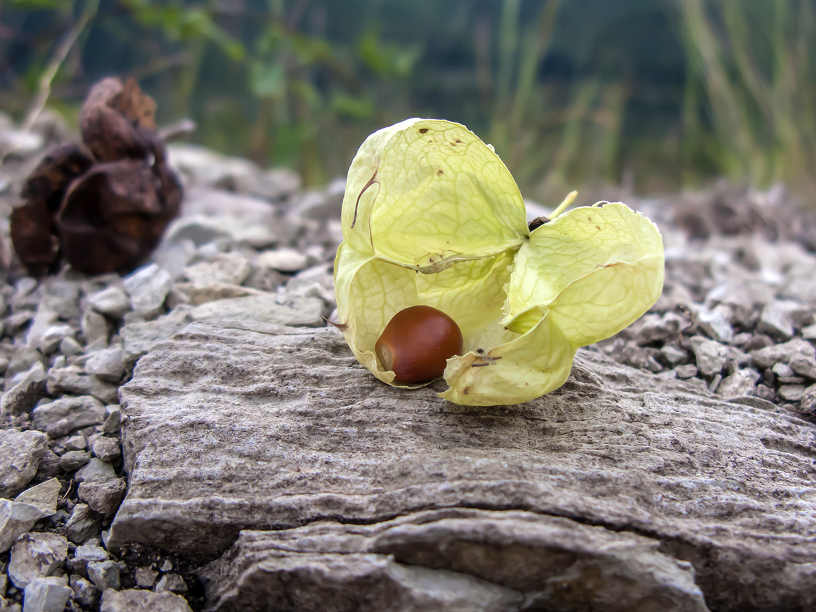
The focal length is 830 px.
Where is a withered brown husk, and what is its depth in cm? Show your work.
Position in the image: (100, 190)
Edge pixels: (41, 275), (150, 99)
Apparent span = √((150 − 41)² + (275 − 99)²) = 207 px
Real span ≈ 3.3 cm
Distance = focal length × real span ÷ apparent span = 830 × 3.3 ÷ 207 = 13.2 cm
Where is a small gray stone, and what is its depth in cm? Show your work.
Position in the image: (265, 310)
Edge pixels: (193, 308), (322, 310)
Apparent span = √((322 − 193)² + (310 − 308)²) = 129 px
Real span ≈ 1.8 cm
Distance = focal length × real span ÷ apparent span = 830 × 1.8 ÷ 129 = 11.6 cm
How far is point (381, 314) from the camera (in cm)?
9.5
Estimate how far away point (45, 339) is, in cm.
11.8
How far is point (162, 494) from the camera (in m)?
0.086
